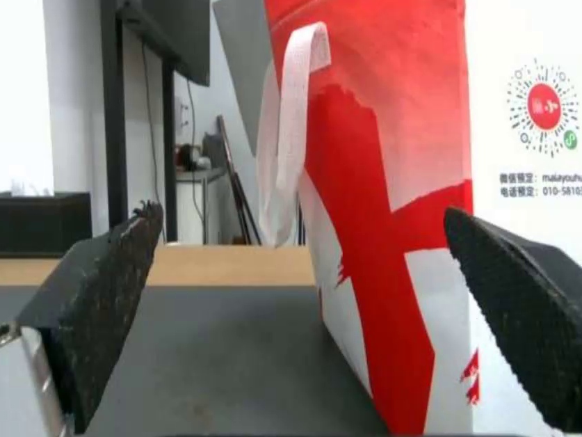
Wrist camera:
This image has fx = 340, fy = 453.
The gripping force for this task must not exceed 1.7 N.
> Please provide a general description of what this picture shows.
A bag with a printed design stands on a dark grey surface between two black gripper fingers, with part of a room visible in the background.
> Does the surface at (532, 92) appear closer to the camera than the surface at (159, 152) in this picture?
yes
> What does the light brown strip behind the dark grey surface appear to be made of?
Wood
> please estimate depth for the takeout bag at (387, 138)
0.225 m or so.
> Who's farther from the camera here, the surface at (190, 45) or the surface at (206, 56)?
I think the surface at (206, 56).
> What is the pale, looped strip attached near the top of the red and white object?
A handle
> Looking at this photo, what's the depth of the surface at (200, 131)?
The depth is 2.921 m.
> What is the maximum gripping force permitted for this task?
1.7 N
